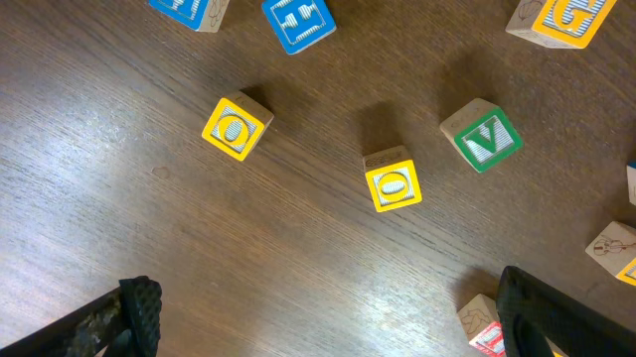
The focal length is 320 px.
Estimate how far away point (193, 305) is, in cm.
30.1
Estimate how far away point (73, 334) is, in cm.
6.3
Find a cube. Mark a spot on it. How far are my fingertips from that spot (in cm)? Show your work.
Where the fingertips would meet: pixel (314, 292), depth ≈ 9.5 cm
Cube: pixel (239, 120), depth ≈ 19.5 cm
Ahead = object depth - fingertip depth = 19.5 - 9.5 = 10.0 cm
Right of the fingertips ≈ -4.6 cm
Down from the fingertips ≈ -6.9 cm
Straight-line distance = √(ahead² + right² + down²) = √(10.0² + (-4.6)² + (-6.9)²) = 13.0 cm
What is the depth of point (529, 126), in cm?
21.2
